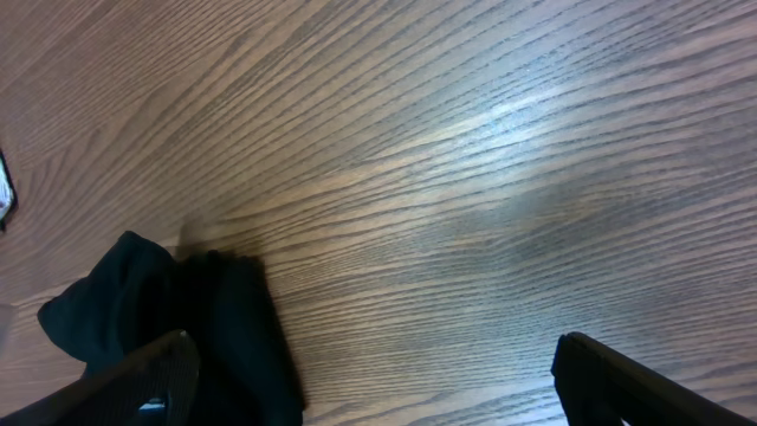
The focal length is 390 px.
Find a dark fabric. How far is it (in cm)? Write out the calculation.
Position in the image: (146, 295)
Opposite edges: (46, 303), (289, 356)
Apparent size = √((289 − 46)² + (356 − 303)²) = 249 px
Actual size ≈ 17.8 cm
Distance = focal length × actual size ÷ apparent size = 390 × 17.8 ÷ 249 = 27.9 cm
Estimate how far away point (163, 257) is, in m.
0.280
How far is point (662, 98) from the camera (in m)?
0.190
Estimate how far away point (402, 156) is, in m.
0.244
